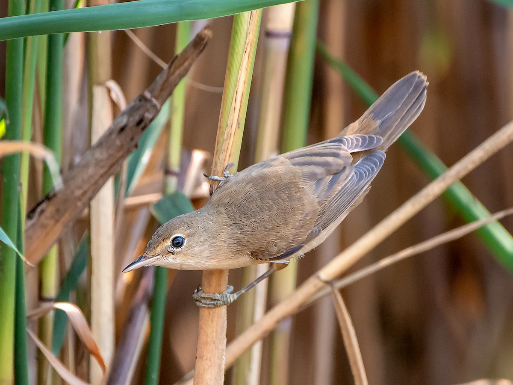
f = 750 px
<question>What's the difference between how far the spot at column 499, row 15 is and how far the spot at column 215, row 302 is from the camera?
(a) 118 mm
(b) 220 mm</question>
<answer>a</answer>
<question>What's the z-distance of the broken reed stalk at pixel column 105, row 155 from the camera?
(a) 272 mm
(b) 484 mm</question>
<answer>a</answer>
<question>What's the depth of the small brown bird at pixel column 285, row 198 in this frame?
(a) 30 mm
(b) 133 mm
(c) 63 mm
(d) 282 mm</question>
<answer>d</answer>
<question>What is the distance between the camera and the spot at column 412, row 294?
(a) 213 mm
(b) 396 mm</question>
<answer>b</answer>
<question>How far back from the lens is the spot at column 123, row 63?
(a) 728 mm
(b) 376 mm</question>
<answer>b</answer>
<question>What distance is there between the small brown bird at pixel column 285, row 198 and the broken reed stalk at pixel column 105, row 155?
(a) 31 mm
(b) 68 mm
(c) 148 mm
(d) 322 mm</question>
<answer>b</answer>
<question>How far off is the spot at column 123, row 63 from the spot at column 412, row 294?
(a) 21 mm
(b) 92 mm
(c) 44 mm
(d) 191 mm</question>
<answer>d</answer>
